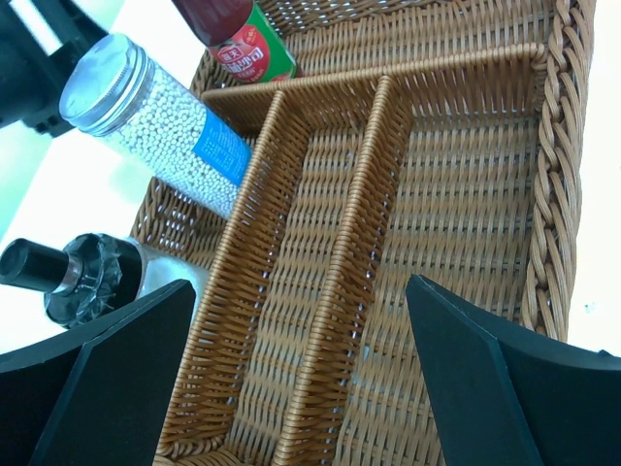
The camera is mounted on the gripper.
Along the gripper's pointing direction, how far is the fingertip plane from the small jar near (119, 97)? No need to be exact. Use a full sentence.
Projected onto the approach axis, the distance from the fingertips to the small jar near (119, 97) comes to 102 millimetres.
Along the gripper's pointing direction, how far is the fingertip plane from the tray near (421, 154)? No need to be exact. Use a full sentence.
Projected onto the approach axis, the distance from the fingertips to the tray near (421, 154) comes to 128 millimetres.
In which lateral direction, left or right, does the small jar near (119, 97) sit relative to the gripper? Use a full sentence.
For alignment with the small jar near (119, 97), the direction of travel is left.
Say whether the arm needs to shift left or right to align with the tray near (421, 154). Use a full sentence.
The tray near (421, 154) is positioned to the gripper's right.
